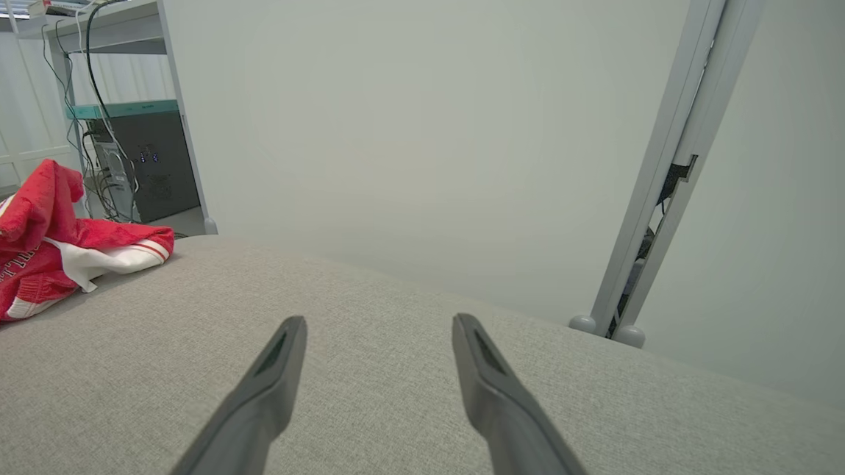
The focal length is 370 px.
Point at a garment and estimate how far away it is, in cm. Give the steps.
Pixel: (13, 273)
Opposite edges: (3, 201), (46, 309)
Apparent span = sqrt((46 - 3)^2 + (309 - 201)^2) = 116 px
Physical span ≈ 10.9 cm
Distance from the camera = focal length * physical span / apparent span = 370 * 10.9 / 116 = 34.8 cm
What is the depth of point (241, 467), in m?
0.064
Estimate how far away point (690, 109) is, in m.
0.413
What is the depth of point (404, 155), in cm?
61.3
